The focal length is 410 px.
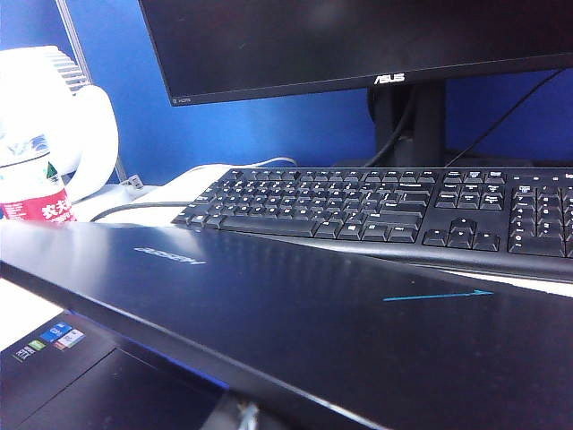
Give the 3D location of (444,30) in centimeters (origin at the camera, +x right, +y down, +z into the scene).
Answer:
(13.5, -16.2, 36.2)

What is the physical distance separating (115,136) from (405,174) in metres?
0.459

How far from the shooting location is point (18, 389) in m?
0.264

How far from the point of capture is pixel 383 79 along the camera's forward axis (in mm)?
406

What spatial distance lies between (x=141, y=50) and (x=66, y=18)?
175mm

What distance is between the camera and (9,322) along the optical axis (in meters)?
0.356

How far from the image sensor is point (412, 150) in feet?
1.521

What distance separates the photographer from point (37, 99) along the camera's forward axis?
56.3cm

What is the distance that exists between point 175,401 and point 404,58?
13.58 inches

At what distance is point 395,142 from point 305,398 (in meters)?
0.422

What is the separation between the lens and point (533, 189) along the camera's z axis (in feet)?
1.220

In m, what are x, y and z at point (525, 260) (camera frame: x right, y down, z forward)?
(0.173, 0.035, 0.304)

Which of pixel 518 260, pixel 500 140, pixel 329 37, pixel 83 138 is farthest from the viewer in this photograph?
pixel 83 138

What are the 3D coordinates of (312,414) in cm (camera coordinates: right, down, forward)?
(0.4, 3.8, 7.8)

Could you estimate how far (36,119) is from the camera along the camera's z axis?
1.356 ft

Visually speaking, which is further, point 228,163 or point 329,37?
point 228,163

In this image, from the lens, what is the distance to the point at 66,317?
33.2 cm

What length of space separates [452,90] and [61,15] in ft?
2.294

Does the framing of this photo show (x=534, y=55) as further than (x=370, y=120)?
No

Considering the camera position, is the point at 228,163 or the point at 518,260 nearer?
the point at 518,260

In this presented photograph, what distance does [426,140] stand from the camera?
0.455 metres

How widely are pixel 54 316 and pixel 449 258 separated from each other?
0.326 metres

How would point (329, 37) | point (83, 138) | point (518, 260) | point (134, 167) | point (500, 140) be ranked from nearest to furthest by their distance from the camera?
point (518, 260), point (329, 37), point (500, 140), point (83, 138), point (134, 167)
